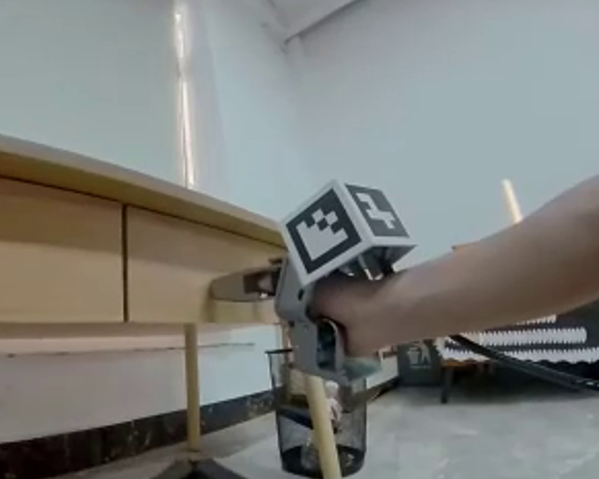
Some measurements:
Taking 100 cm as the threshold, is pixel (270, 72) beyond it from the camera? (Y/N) Y
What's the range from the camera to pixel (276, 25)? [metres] About 2.489 m.
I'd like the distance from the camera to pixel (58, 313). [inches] About 7.0 in from the camera.
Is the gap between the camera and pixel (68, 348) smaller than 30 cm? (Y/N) N
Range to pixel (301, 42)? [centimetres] 263.5 cm from the camera.
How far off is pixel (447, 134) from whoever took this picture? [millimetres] 1972 mm, roughly.
